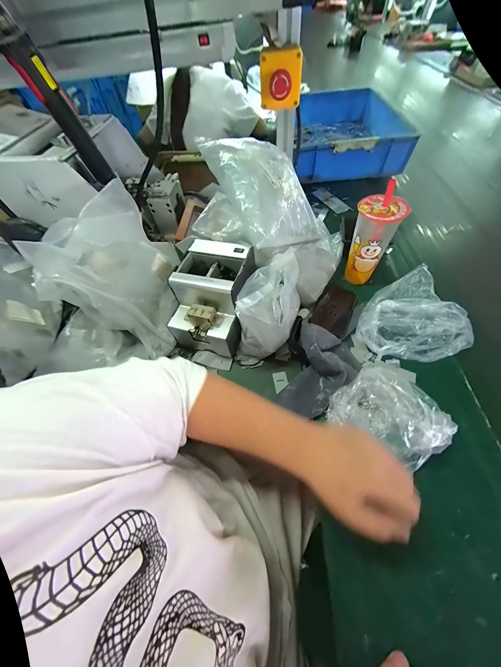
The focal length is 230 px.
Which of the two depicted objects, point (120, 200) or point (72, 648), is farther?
point (120, 200)

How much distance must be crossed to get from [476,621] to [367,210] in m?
0.60

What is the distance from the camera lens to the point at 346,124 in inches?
43.17

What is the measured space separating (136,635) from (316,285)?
0.50m

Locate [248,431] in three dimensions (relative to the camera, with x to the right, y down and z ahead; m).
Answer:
(-0.003, 0.137, 0.323)

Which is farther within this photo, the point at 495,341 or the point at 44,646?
the point at 495,341

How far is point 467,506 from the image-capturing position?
329 mm

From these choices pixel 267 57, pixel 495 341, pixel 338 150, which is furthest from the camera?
pixel 338 150

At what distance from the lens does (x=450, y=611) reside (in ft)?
0.91

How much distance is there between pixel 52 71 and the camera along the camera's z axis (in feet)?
1.14

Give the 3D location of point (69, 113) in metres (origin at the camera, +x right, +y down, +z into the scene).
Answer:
(-0.285, -0.346, 0.361)

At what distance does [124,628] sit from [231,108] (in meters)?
1.49

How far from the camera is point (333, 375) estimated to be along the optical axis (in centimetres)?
40.4

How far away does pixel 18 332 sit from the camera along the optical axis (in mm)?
430

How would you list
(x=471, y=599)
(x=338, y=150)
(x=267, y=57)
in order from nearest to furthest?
(x=471, y=599), (x=267, y=57), (x=338, y=150)

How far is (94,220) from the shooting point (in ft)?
1.19

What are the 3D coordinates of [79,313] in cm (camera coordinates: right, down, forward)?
(-37.7, -4.5, 50.6)

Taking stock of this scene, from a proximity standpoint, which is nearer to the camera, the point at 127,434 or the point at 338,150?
the point at 127,434

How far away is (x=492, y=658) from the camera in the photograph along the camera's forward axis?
25.6 cm

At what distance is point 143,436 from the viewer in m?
0.22

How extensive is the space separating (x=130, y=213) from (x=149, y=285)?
0.13 m

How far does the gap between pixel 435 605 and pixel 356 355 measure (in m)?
0.34

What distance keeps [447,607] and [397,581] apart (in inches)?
2.33
